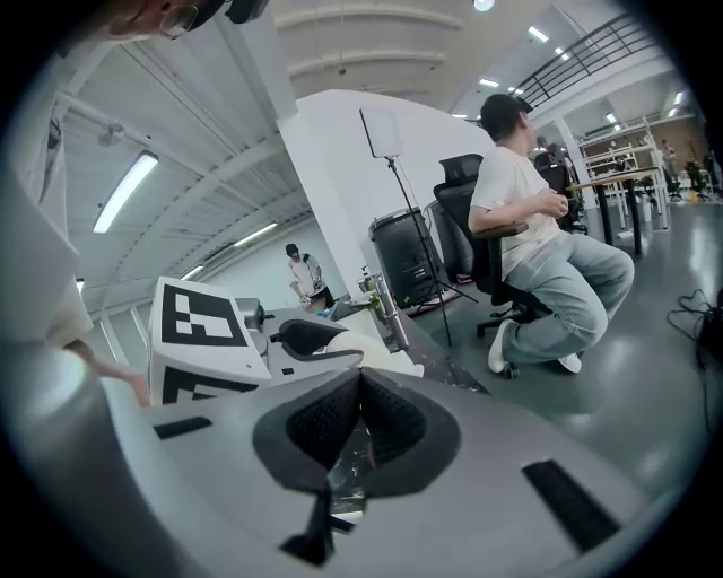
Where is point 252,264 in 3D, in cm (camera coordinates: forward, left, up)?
(387.0, 272.4, 54.8)

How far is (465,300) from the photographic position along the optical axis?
4.922 feet

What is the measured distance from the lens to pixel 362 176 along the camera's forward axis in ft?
6.797

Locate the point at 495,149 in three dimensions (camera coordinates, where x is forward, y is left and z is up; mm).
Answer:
(463, -541, 550)

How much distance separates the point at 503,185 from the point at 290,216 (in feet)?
13.310

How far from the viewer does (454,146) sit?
7.003ft

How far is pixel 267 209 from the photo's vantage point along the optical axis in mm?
3251

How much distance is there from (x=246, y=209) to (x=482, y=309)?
422.1 cm

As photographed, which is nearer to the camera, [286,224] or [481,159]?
[481,159]

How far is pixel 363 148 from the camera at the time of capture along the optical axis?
200.5 cm

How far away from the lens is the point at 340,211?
4.589 ft

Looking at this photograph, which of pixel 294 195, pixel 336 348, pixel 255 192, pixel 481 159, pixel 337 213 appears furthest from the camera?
pixel 294 195

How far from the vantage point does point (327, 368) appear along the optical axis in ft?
0.508

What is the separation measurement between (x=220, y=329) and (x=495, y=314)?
107.5 centimetres

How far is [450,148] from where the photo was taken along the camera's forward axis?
2.132 meters

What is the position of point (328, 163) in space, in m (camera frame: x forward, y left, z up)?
(2.037, 0.446, 1.708)

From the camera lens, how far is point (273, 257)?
391.3 cm

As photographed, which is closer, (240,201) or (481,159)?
(481,159)

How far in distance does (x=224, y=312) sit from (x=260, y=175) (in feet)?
10.369

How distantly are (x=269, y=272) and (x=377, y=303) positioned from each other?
391.9 cm

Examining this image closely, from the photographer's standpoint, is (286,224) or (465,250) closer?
(465,250)

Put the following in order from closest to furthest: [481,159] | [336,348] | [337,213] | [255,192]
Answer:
[336,348]
[481,159]
[337,213]
[255,192]
